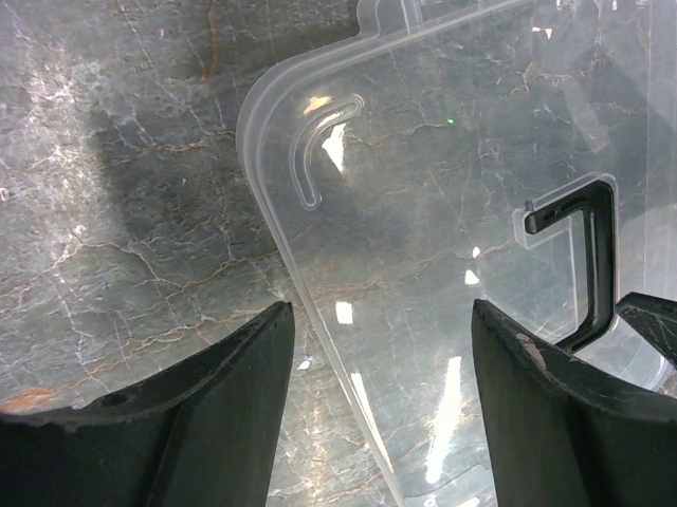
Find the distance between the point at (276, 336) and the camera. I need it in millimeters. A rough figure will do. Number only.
126
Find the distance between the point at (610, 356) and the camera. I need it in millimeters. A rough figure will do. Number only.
244
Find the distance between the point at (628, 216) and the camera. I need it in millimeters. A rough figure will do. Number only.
206
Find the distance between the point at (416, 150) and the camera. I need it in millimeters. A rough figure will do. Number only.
158
